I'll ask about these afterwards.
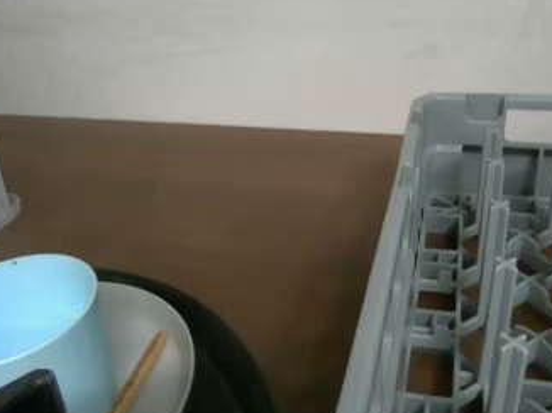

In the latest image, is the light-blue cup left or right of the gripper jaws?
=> Left.
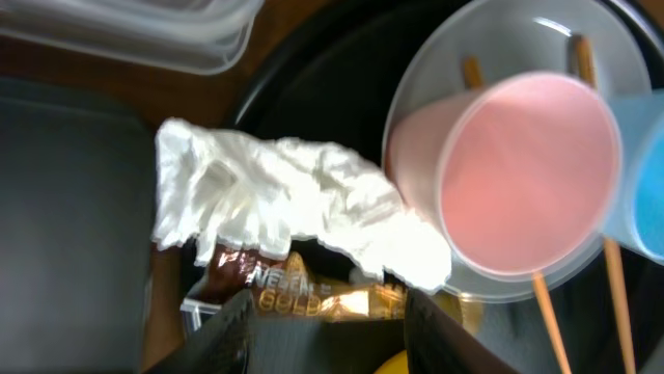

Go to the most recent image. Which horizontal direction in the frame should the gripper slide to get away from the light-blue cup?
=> Left.
